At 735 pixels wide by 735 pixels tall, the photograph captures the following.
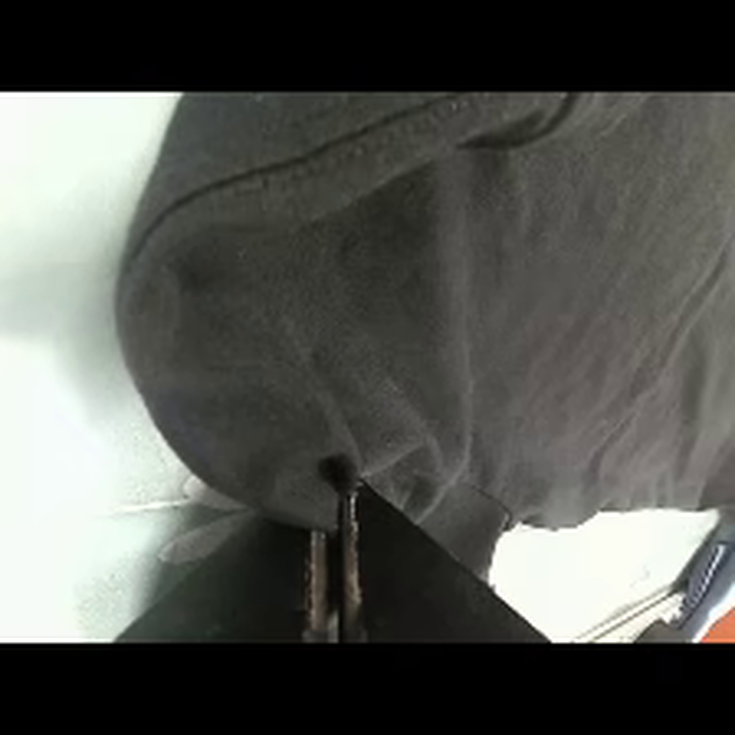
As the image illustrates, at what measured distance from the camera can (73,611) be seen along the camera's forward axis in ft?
0.620

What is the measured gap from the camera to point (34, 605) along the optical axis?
0.180 meters

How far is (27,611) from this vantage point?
180 millimetres
